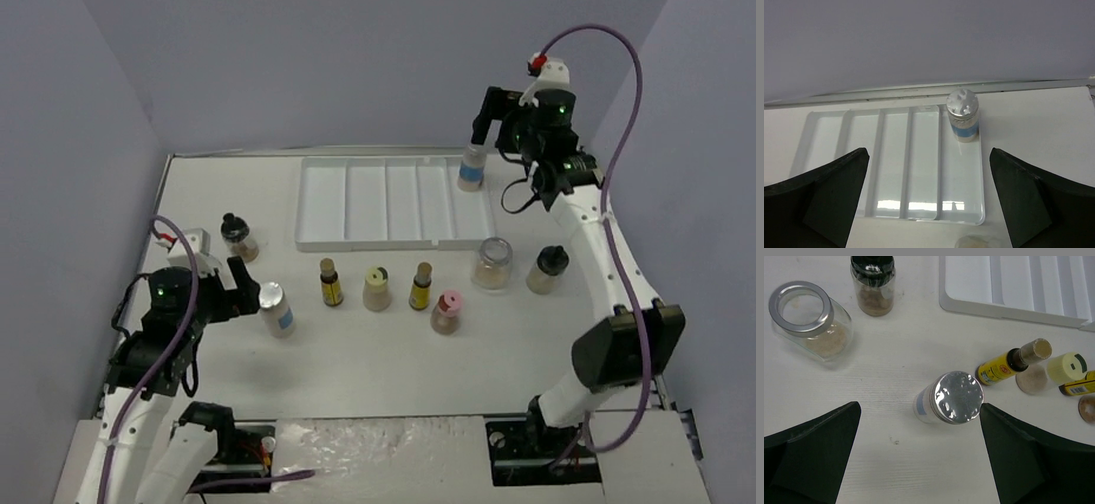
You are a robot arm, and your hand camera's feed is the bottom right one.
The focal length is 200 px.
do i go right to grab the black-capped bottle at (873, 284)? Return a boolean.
false
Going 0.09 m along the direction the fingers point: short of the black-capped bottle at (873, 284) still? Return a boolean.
true
